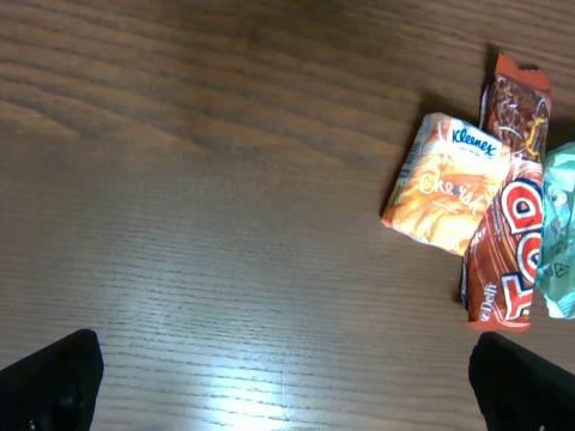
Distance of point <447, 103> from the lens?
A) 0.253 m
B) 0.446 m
A)

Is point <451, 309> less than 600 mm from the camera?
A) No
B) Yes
B)

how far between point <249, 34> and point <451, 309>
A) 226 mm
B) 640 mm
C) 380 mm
A)

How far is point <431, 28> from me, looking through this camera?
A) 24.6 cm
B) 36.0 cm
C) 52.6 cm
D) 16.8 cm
A)

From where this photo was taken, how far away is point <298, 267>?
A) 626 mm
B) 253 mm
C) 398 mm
B)

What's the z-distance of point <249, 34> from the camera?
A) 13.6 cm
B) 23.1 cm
B)

